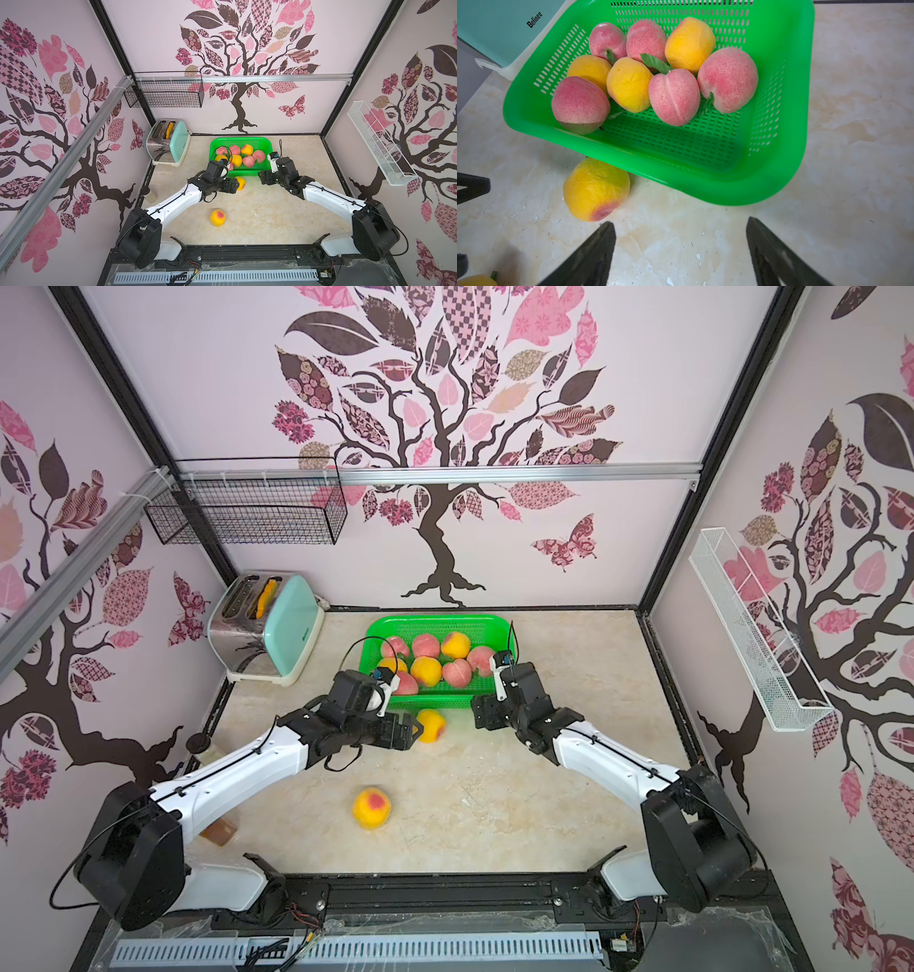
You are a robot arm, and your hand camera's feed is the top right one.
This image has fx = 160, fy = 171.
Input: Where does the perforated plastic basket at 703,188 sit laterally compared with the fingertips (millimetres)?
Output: 19 mm to the right
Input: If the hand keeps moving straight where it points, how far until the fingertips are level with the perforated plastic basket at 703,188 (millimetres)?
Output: 43 mm
